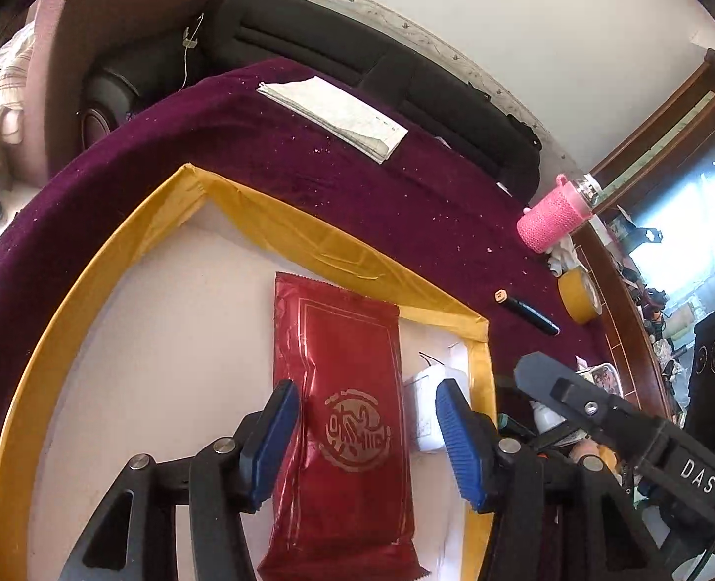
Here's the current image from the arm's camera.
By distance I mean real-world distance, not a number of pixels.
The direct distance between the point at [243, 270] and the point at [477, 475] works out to 0.154 m.
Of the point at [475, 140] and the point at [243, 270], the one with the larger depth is the point at [475, 140].
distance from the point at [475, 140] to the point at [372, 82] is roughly 0.558 m
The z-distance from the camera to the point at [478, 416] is 0.087 m.
